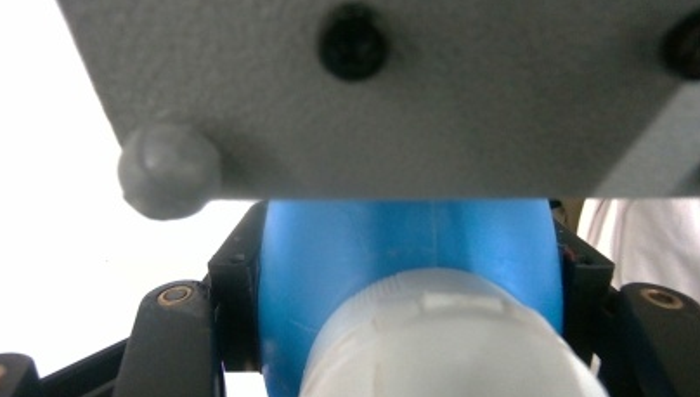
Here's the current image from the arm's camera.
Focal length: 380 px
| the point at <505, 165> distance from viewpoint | 1.8 inches |
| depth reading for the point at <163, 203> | 1.7 inches |
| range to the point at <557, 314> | 2.9 inches |
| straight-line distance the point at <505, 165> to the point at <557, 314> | 1.8 inches |
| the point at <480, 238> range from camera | 2.7 inches |
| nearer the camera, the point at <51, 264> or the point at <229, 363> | The point at <229, 363> |
